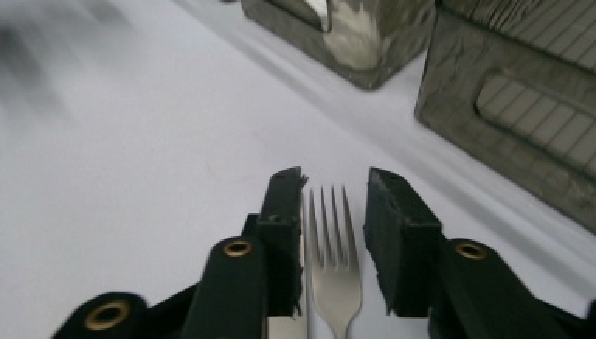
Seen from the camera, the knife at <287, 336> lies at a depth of 154 mm.
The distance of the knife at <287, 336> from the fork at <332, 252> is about 44 mm.
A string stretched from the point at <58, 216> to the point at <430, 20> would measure 269 mm.
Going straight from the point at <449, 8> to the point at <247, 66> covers 153 mm.
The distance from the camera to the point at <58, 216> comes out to 211 mm.
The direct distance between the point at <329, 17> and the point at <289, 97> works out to 57 mm.
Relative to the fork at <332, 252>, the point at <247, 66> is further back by 87 mm.
